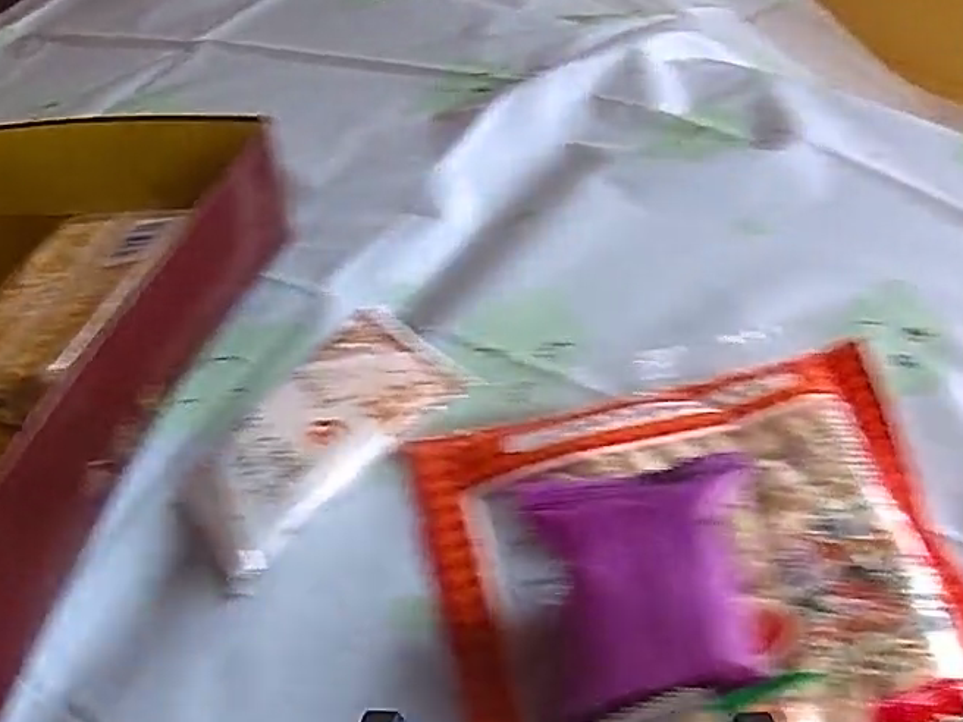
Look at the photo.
Depth of the purple packet at 642,570 from the viewer?

20.4 centimetres

